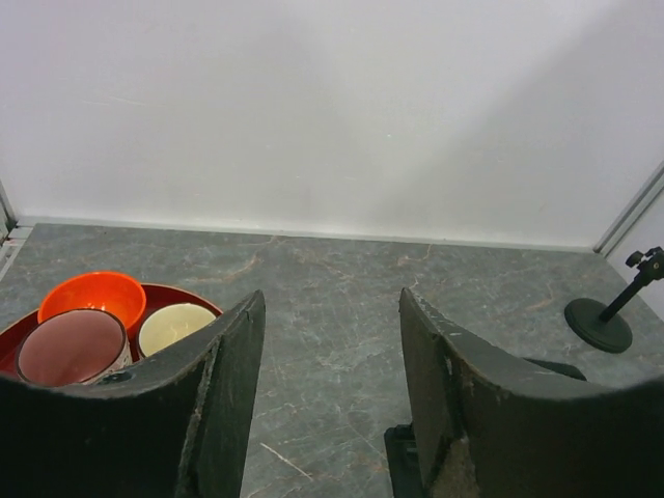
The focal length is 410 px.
What is the depth separation between point (223, 472) and point (347, 40), the farther of the two (centimetres)? Just the number. 47.4
What is the depth separation between point (173, 387) and point (56, 310), the farther of the two (centimetres)? Just the number. 40.4
What is the depth separation between the pink cup @ (73, 348) and the orange bowl @ (93, 296), the farther of the two (centimetres)? Just the number. 14.0
What is the depth separation between point (397, 309) and point (629, 217), the farther of the two (centimetres)? Just the number. 21.9
How far does the camera sit from point (215, 117) (centimetres)? Just the number. 60.9
